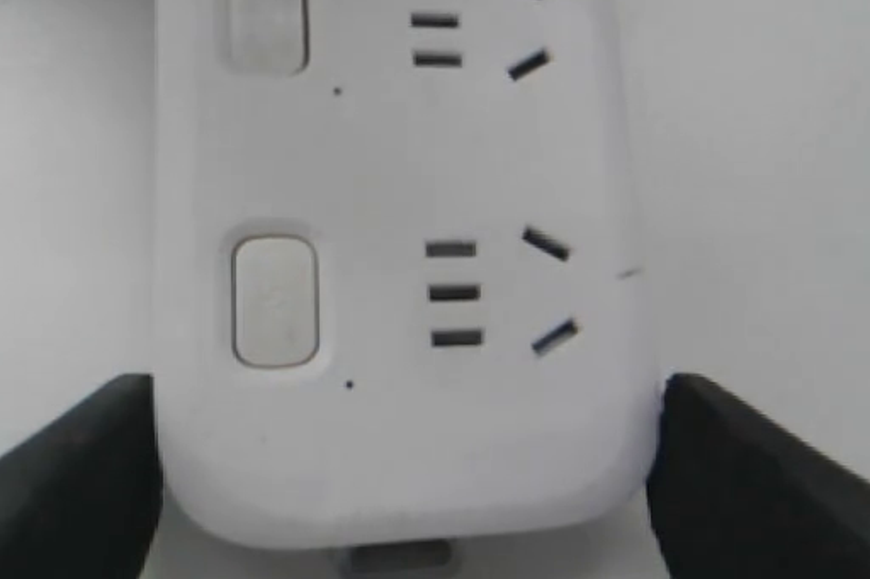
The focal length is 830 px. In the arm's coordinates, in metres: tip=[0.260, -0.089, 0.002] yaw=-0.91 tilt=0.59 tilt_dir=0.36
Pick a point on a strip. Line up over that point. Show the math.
Strip: at (393, 420)
Where the gripper would land: (416, 468)
Offset right in the picture ~ -0.005 m
Offset up in the picture ~ 0.006 m
Picture right, in the arm's axes = (cos(yaw), sin(yaw)) = (cos(-0.91), sin(-0.91)) = (0.614, -0.790)
Picture up, in the arm's axes = (-sin(yaw), cos(yaw)) = (0.790, 0.614)
Move = offset right * picture right + offset up * picture up = -0.005 * (0.614, -0.790) + 0.006 * (0.790, 0.614) = (0.002, 0.008) m
Goal = tip + move = (0.260, -0.089) + (0.002, 0.008) = (0.262, -0.081) m
Length of the move = sqrt(0.002**2 + 0.008**2) = 0.008 m
Lined up to begin with (within 0.02 m)? 0.008 < 0.02, so yes
